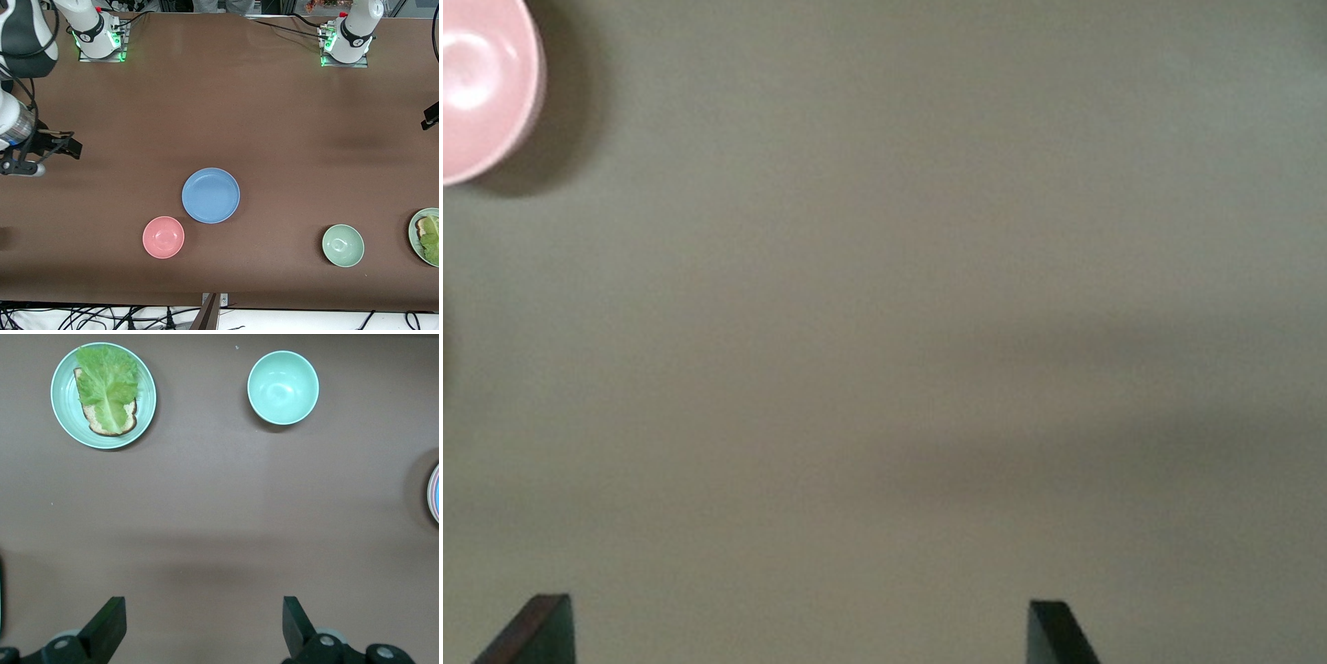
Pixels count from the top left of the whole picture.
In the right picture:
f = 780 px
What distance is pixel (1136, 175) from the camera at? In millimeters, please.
Roughly 480mm.
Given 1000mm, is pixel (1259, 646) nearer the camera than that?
Yep.
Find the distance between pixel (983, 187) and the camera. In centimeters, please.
Roughly 48cm.
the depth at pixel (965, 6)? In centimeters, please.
Roughly 46cm.
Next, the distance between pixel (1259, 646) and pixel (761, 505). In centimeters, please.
Roughly 35cm.
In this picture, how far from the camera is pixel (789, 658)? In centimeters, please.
Roughly 52cm.
